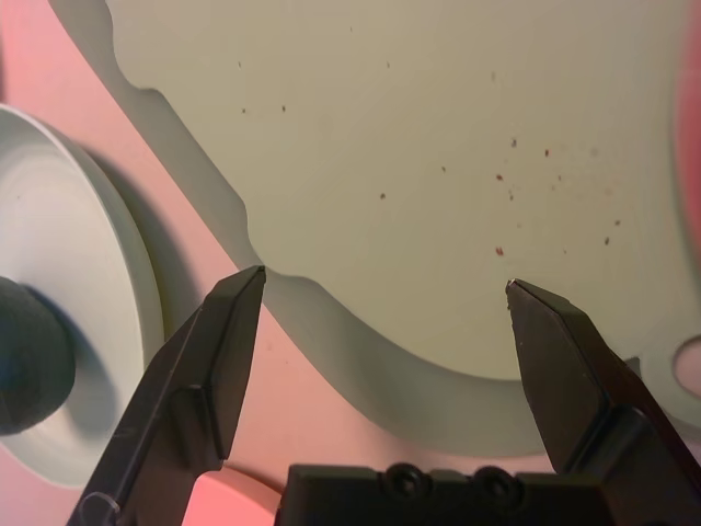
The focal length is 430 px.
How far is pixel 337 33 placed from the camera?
146 mm

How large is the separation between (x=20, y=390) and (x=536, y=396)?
0.723 feet

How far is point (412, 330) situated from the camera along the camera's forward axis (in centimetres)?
15.5

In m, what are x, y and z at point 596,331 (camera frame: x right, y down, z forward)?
(0.053, 0.014, 0.093)

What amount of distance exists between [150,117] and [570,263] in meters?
0.179

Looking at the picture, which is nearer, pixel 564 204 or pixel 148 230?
pixel 564 204

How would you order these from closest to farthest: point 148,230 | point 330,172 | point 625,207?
1. point 625,207
2. point 330,172
3. point 148,230

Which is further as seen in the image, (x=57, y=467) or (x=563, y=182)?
(x=57, y=467)

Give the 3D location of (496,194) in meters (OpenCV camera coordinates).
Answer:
(0.045, -0.022, 0.133)

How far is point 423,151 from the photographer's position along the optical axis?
14.1cm

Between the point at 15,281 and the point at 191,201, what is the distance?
14.9cm

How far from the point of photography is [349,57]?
0.145m

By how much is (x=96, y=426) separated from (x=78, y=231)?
111 mm

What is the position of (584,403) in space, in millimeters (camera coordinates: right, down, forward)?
(46, 27, 84)

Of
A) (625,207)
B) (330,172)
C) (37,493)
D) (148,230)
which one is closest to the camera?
(625,207)

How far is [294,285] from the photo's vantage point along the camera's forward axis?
17.4 cm

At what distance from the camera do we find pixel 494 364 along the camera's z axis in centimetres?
14.4

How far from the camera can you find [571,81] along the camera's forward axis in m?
0.118

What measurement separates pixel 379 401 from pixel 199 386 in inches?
4.07

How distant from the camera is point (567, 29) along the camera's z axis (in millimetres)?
116

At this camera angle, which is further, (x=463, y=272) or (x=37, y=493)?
(x=37, y=493)

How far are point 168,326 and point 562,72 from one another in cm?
19.4

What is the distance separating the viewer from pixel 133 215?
0.209 meters
